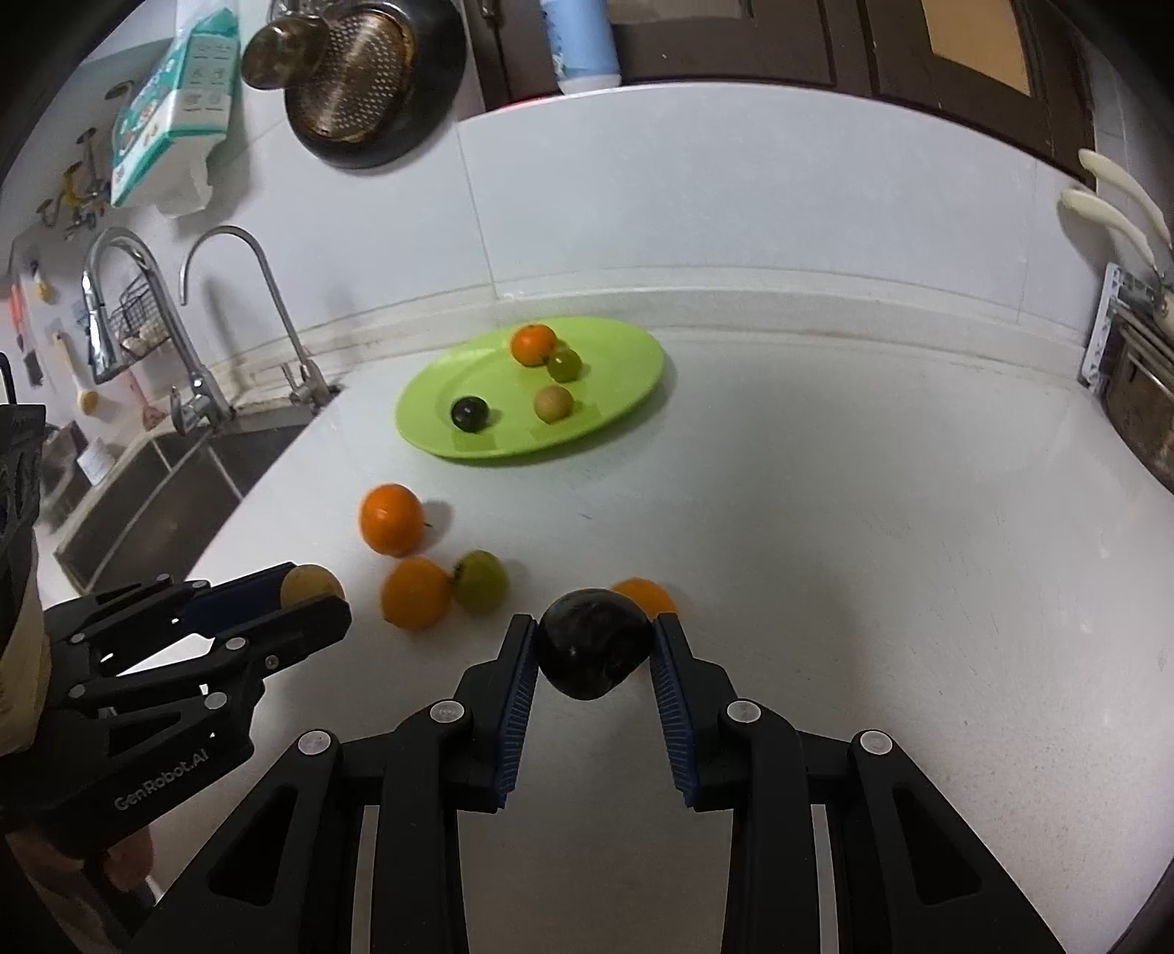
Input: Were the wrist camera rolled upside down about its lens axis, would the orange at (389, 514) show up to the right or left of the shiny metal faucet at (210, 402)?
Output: left
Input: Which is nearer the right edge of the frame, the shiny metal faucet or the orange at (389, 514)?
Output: the orange
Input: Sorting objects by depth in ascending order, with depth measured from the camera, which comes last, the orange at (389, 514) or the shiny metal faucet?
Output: the shiny metal faucet
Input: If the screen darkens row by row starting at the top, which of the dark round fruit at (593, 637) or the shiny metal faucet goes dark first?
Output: the shiny metal faucet
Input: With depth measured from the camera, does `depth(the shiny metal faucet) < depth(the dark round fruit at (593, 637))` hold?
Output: no
